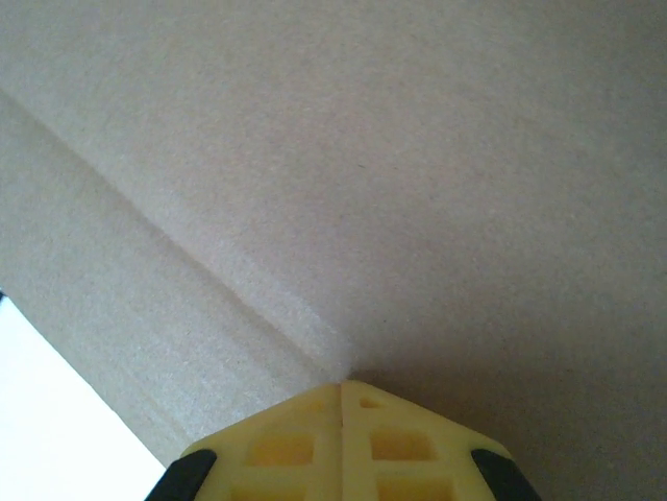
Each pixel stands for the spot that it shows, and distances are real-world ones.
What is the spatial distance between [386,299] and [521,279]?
0.097 ft

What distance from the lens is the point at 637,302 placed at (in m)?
0.081

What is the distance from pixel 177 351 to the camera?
0.363 feet

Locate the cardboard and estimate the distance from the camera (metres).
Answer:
(365, 157), 0.098 metres

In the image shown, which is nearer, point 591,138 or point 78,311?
point 591,138

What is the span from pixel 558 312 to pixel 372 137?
5.6 centimetres

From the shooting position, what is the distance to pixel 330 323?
0.325 ft

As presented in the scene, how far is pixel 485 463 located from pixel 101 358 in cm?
10.7

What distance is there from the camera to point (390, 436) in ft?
0.231

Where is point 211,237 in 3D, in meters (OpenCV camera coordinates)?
(-0.033, -0.005, 0.110)

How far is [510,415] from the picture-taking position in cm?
8.8

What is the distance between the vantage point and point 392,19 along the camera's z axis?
0.317 feet

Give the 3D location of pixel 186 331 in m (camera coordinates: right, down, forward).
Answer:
(-0.040, 0.021, 0.110)

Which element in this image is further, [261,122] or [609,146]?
[261,122]

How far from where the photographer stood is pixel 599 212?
0.083 metres

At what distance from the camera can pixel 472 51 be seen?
0.091m

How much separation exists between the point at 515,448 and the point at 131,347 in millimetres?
101

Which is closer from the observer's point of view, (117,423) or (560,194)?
(560,194)
